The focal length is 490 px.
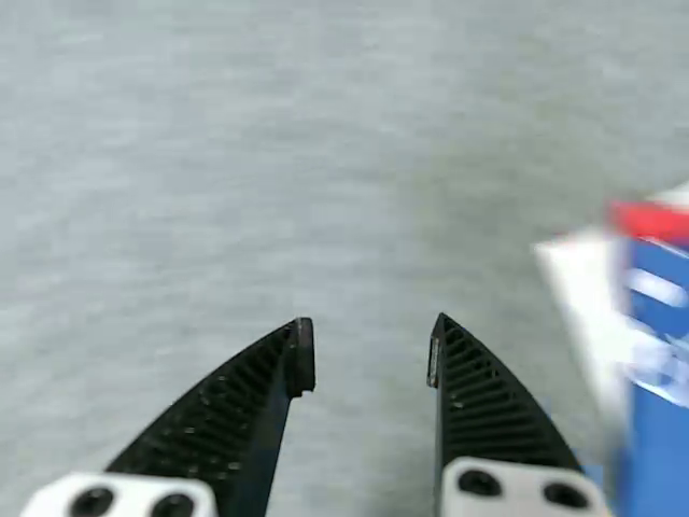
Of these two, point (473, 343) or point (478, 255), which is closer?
point (473, 343)

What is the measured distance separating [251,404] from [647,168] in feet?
0.850

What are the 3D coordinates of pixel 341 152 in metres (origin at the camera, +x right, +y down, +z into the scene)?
(0.006, -0.052, 0.252)

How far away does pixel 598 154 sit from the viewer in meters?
0.262

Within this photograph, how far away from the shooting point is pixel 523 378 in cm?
25.1

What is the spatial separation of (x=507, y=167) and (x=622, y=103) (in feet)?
0.244

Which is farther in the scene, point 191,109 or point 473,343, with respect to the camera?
point 191,109

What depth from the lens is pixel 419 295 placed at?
249 millimetres

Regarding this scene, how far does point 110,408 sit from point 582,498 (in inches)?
8.63

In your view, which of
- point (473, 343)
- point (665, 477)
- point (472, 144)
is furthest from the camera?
point (472, 144)

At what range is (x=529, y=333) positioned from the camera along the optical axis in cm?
25.2

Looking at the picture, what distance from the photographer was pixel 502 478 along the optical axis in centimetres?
7.5

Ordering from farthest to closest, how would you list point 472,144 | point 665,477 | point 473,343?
point 472,144 > point 665,477 > point 473,343

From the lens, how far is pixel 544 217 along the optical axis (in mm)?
257

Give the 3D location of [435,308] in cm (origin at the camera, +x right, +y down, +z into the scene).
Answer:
(5.3, 2.8, 24.9)

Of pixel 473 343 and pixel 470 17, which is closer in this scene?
pixel 473 343

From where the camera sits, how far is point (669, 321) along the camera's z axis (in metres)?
0.211

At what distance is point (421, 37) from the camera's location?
0.852 feet

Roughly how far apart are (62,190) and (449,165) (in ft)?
0.638

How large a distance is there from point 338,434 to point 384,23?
0.696ft

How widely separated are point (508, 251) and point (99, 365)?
0.211 m

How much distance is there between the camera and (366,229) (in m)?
0.249

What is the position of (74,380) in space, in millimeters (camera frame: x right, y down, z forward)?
(-123, 61, 235)
